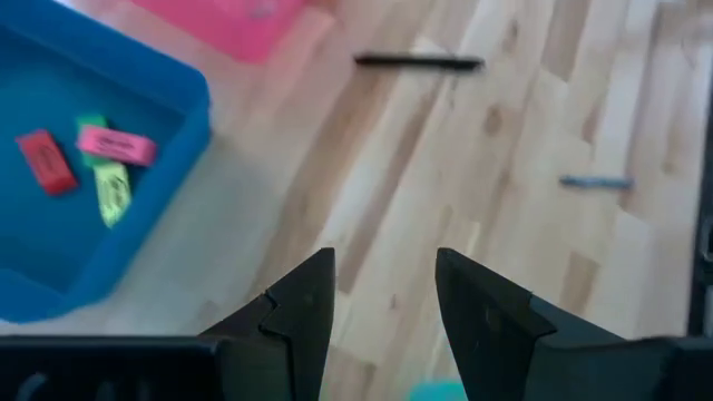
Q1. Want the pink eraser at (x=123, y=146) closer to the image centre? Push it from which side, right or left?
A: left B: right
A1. A

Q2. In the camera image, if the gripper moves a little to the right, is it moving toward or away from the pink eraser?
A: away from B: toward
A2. A

